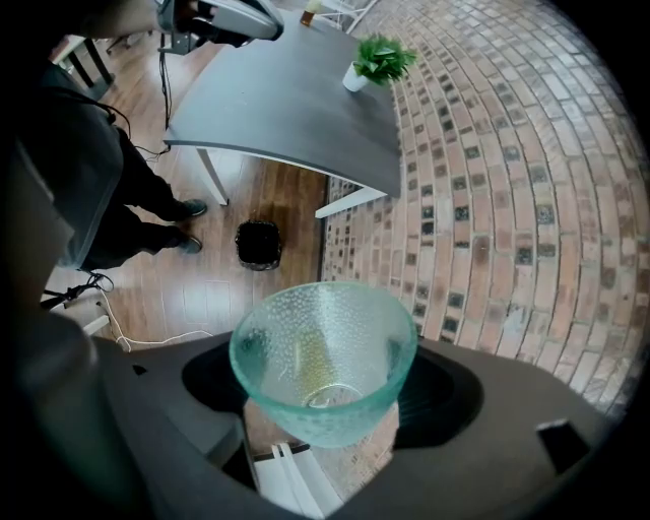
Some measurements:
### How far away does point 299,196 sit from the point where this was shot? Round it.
approx. 115 cm

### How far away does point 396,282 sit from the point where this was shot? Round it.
approx. 57 cm

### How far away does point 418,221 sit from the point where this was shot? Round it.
approx. 49 cm

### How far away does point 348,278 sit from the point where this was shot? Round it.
approx. 86 cm

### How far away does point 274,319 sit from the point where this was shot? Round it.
approx. 10 cm

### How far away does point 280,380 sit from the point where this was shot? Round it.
approx. 9 cm

